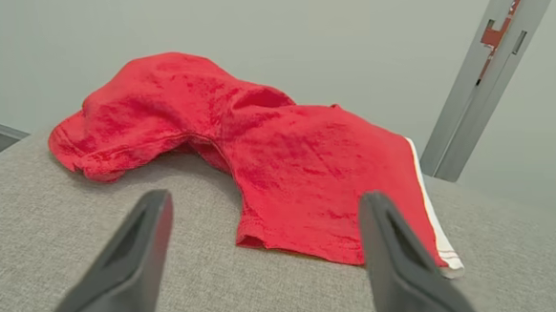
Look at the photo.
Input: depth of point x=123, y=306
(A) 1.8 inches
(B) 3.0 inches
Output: B
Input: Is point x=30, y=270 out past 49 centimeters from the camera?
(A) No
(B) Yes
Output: A
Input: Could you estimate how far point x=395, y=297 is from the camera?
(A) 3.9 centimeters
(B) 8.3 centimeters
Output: B
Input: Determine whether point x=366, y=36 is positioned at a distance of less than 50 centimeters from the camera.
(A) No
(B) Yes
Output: A
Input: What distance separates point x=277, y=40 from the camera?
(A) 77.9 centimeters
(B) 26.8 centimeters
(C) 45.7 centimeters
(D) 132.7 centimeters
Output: A
